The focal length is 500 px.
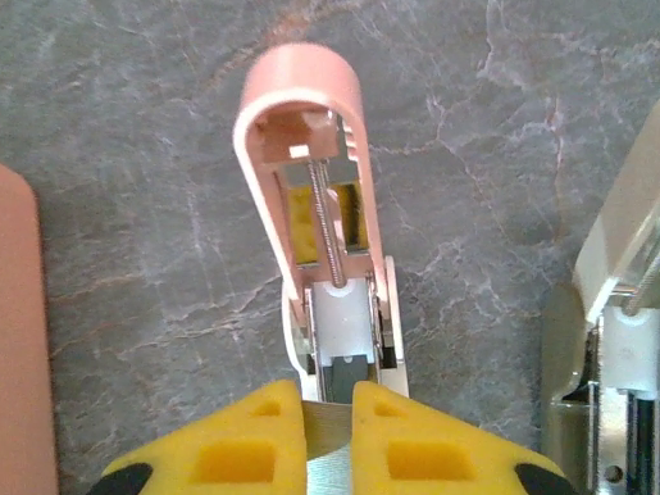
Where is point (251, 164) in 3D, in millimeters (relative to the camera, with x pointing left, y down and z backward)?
(12, -13, -76)

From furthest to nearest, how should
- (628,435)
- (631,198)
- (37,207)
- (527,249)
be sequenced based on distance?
(37,207) → (527,249) → (628,435) → (631,198)

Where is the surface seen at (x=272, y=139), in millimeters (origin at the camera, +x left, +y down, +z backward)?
(9, -17, -78)

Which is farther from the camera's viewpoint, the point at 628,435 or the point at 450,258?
the point at 450,258

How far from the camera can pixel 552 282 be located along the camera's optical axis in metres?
0.135

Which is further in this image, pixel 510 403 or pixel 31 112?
pixel 31 112

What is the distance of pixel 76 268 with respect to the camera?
0.153m

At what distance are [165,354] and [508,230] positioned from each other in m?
0.103

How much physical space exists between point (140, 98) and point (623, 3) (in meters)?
0.149

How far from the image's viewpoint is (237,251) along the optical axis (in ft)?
0.482

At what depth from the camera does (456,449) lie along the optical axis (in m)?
0.071

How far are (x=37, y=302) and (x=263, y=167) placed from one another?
0.106 metres

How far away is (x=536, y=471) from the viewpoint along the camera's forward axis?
6.3cm

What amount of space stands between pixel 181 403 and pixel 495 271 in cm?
9.5

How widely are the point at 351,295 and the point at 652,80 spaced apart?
106 millimetres

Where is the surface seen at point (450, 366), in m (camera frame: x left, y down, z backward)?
(-0.032, 0.032, -0.136)

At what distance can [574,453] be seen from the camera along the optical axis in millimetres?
120

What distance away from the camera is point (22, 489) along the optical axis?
129 mm

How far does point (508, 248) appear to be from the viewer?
0.137m

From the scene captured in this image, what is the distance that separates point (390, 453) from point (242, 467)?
2.1 cm

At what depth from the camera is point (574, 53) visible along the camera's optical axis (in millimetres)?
141

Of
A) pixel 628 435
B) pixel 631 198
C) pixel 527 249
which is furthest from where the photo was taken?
pixel 527 249

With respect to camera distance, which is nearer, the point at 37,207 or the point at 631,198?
the point at 631,198
